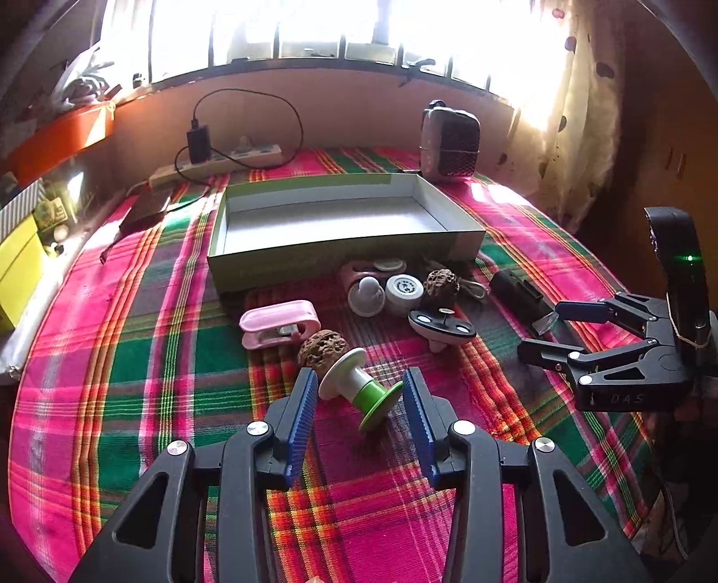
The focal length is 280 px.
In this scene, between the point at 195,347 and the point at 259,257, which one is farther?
the point at 259,257

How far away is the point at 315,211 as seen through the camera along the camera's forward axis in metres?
0.299

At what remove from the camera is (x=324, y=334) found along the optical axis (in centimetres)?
15.3

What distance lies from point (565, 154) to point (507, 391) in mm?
821

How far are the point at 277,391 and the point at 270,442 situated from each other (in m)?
0.078

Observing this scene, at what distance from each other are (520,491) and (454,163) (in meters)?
0.460

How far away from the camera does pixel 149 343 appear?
15.7 centimetres

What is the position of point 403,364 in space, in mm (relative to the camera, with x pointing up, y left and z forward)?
(-37, -28, 168)

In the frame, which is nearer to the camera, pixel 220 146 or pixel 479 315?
pixel 479 315

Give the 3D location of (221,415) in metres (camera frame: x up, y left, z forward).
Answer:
(-0.062, 0.076, 0.132)

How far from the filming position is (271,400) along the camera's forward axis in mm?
143

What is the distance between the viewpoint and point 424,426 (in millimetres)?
80

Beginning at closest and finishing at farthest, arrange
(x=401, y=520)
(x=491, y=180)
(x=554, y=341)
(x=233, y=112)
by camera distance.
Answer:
(x=401, y=520) < (x=554, y=341) < (x=233, y=112) < (x=491, y=180)

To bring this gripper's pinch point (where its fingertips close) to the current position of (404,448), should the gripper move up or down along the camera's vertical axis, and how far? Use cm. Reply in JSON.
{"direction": "down", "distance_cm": 4.0}

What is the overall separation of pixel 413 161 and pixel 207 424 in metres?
0.582

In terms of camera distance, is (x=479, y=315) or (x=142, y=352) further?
(x=479, y=315)

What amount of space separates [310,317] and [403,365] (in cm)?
6.4

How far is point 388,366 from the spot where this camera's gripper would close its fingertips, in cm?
4.1

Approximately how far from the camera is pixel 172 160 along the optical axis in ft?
1.429

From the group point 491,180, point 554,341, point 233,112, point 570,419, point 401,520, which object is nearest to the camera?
point 401,520

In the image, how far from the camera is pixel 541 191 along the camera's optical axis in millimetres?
667

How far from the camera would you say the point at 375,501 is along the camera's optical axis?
0.108 meters

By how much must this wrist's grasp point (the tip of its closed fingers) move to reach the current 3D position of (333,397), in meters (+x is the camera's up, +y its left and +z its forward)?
(-0.013, 0.013, 0.007)

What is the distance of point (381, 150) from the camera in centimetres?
57.0

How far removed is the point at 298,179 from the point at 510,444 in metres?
0.312

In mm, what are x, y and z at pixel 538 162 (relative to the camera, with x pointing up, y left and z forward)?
(420, -531, 609)

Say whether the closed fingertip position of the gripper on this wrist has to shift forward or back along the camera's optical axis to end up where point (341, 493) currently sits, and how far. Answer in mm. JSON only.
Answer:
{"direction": "back", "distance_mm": 20}
